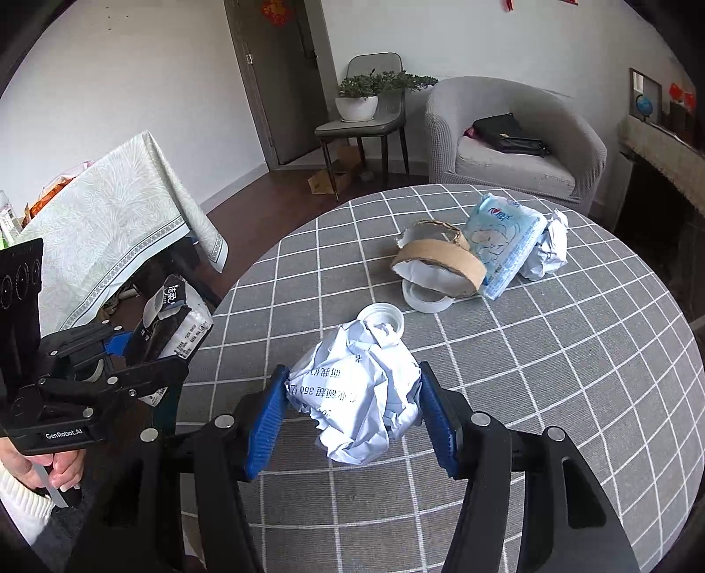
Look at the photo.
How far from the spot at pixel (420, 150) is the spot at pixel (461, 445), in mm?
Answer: 1709 mm.
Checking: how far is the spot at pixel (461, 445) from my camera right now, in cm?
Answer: 6.7 cm.
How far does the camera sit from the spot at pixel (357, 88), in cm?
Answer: 96.9 cm.
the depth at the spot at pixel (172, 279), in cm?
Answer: 15.6 cm.
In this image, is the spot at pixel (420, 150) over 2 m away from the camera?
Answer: No.
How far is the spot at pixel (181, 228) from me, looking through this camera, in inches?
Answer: 21.2 in.
